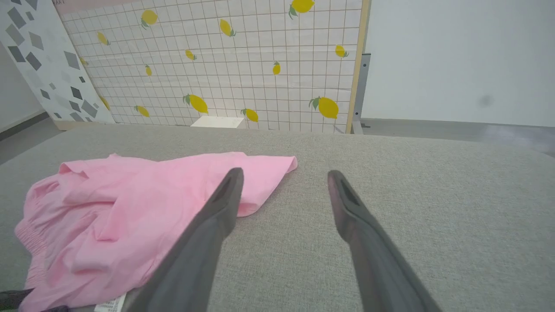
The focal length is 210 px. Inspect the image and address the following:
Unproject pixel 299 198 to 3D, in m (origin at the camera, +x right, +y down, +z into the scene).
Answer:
(0.026, 0.053, 0.259)

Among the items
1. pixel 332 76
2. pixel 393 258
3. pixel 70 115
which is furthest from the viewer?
pixel 70 115

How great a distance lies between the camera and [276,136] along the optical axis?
39.8 cm

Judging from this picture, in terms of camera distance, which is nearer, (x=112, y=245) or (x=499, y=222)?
(x=112, y=245)

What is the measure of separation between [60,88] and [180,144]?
1307mm

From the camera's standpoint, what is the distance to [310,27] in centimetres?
72.0

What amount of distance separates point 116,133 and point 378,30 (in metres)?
0.920

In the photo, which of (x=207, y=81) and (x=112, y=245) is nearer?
(x=112, y=245)

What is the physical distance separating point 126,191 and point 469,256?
33.8 cm

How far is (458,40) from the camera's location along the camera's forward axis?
766 mm

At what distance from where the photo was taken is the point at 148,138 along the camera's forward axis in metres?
0.424

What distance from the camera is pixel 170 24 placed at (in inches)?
31.94

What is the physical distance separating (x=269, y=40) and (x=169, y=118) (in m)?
0.659

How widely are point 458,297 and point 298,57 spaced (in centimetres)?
78.0

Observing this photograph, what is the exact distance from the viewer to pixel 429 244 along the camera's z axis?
0.198m

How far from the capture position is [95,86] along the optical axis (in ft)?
3.520

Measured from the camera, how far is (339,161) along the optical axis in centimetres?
31.8

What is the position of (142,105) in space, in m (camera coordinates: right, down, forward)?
(-0.689, -0.249, 1.077)

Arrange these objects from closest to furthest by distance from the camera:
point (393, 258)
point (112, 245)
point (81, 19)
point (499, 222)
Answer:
point (393, 258) < point (112, 245) < point (499, 222) < point (81, 19)

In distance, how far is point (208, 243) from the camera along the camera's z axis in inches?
2.94

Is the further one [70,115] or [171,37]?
[70,115]

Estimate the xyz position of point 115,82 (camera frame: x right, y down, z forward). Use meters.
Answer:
(-0.801, -0.355, 1.028)

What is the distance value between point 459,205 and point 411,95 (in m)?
0.842
